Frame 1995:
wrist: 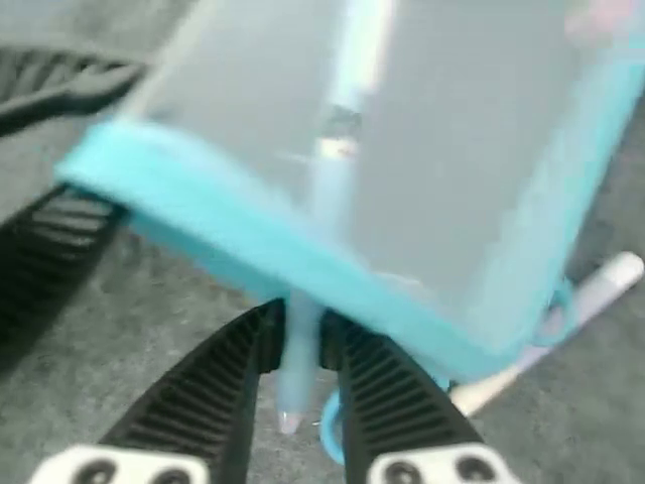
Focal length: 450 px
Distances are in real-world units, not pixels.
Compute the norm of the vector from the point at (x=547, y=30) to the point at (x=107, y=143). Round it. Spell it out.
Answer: eighteen centimetres
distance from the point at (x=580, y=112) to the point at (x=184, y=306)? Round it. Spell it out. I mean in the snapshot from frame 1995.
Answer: nineteen centimetres
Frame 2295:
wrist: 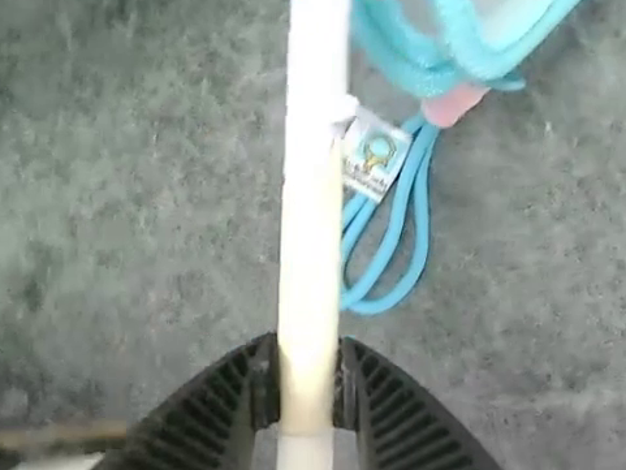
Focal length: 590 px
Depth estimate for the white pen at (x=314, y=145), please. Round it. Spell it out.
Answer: thirteen centimetres
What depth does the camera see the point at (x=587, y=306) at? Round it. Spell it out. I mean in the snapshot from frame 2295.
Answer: twenty-six centimetres
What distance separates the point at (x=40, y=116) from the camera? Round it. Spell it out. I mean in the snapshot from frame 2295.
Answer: twenty-three centimetres
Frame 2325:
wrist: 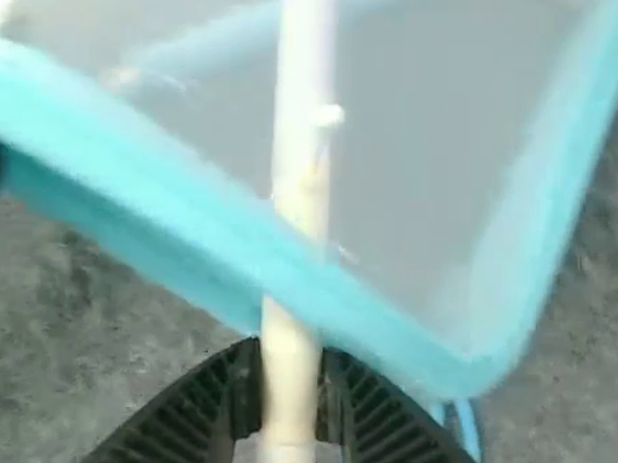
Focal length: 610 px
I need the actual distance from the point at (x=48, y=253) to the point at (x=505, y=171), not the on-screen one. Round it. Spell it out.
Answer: seventeen centimetres
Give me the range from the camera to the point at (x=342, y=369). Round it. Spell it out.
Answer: thirteen centimetres
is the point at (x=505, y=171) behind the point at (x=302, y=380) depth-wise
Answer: yep
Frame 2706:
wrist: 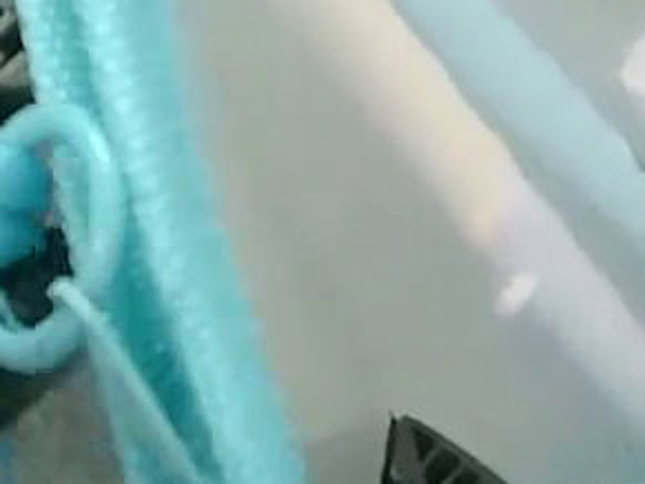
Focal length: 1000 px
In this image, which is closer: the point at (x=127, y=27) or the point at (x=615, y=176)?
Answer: the point at (x=127, y=27)
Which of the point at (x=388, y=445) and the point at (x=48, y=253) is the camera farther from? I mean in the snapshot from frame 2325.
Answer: the point at (x=48, y=253)
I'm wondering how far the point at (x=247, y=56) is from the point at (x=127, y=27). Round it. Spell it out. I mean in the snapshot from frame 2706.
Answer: seven centimetres
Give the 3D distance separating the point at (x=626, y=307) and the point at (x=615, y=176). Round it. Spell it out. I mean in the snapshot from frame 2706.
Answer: two centimetres
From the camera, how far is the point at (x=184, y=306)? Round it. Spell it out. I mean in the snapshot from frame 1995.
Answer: twenty centimetres
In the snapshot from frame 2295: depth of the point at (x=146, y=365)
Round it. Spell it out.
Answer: twenty-four centimetres
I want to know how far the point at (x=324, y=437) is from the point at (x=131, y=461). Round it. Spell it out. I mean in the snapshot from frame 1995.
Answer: fourteen centimetres
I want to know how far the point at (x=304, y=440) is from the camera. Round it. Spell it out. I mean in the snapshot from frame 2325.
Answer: thirteen centimetres
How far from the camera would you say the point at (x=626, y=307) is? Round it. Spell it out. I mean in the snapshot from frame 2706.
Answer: seventeen centimetres
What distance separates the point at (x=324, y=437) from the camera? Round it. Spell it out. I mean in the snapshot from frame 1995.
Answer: twenty centimetres
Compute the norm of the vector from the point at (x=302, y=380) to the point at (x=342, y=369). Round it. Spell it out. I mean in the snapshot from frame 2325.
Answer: one centimetre
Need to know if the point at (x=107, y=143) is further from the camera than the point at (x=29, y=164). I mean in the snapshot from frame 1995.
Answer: nope
